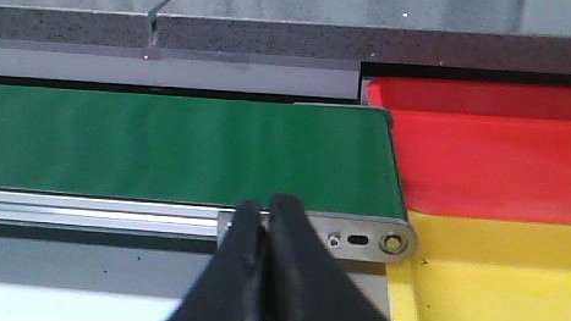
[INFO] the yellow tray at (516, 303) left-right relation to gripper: right
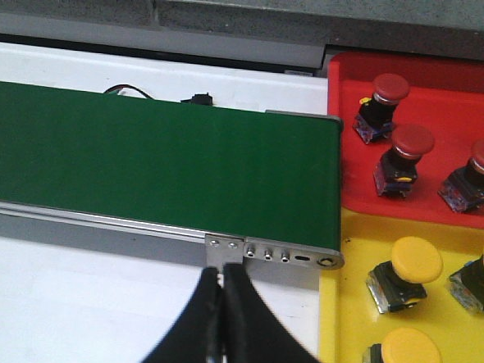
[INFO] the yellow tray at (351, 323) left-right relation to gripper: right
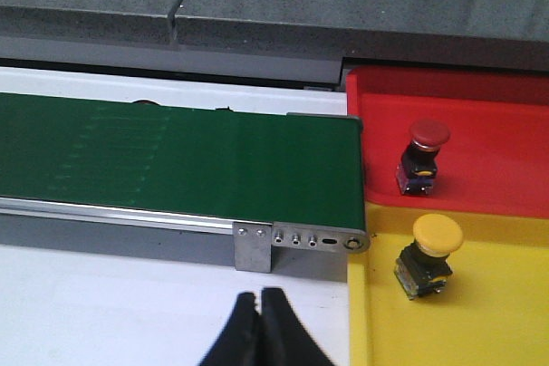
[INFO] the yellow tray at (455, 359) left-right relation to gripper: right
